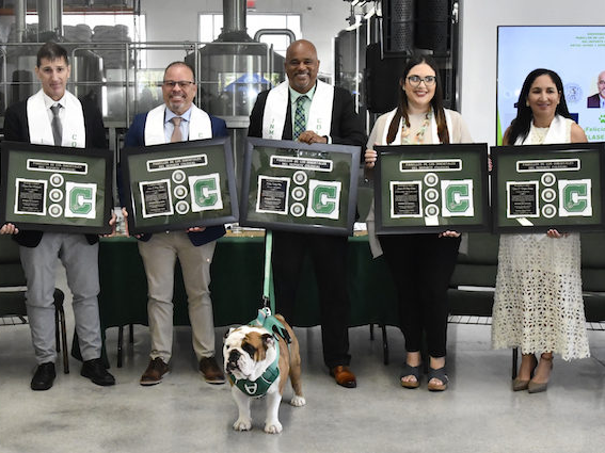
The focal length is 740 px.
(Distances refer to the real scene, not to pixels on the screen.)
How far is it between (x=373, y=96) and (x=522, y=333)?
316 centimetres

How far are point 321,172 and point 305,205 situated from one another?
0.57ft

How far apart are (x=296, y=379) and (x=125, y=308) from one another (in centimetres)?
129

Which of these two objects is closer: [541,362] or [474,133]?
[541,362]

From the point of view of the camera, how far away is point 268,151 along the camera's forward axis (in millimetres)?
3485

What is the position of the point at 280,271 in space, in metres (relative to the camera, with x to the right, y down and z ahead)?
(-0.11, 0.22, 3.67)

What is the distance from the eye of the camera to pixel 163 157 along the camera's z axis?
11.6 feet

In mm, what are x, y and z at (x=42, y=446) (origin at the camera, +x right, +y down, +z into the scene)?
(-1041, 879, 2951)

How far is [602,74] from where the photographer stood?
283 inches

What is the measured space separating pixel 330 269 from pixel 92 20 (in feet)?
40.9

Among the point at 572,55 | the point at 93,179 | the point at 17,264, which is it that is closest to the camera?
the point at 93,179

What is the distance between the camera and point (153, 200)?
3.55 metres

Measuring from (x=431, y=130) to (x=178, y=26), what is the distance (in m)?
12.6

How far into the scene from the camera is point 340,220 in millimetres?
3504

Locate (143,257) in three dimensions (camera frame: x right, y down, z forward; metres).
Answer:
(-0.80, 0.16, 3.71)

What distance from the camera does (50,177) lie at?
3.53 meters

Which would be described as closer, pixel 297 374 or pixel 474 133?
pixel 297 374

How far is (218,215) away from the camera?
3.55 meters

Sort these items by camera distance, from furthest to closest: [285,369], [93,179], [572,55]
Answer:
[572,55] > [93,179] > [285,369]

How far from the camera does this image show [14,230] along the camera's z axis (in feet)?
11.4

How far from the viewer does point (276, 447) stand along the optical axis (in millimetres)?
2926

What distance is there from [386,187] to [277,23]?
12.7 metres

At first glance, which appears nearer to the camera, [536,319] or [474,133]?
[536,319]
